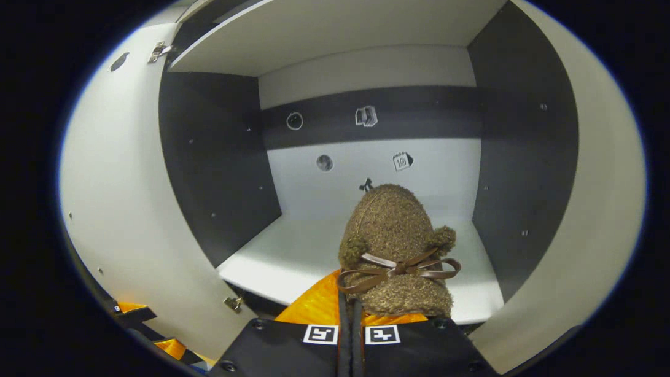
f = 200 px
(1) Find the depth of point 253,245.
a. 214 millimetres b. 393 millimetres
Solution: b
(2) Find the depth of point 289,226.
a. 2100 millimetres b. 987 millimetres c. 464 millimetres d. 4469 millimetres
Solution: c
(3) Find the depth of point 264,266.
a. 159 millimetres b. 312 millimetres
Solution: b
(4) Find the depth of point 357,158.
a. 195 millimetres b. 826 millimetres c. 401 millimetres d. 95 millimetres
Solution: c
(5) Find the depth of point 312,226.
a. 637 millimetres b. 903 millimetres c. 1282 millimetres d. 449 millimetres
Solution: d
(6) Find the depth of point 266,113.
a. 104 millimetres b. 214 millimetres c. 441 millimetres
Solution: c
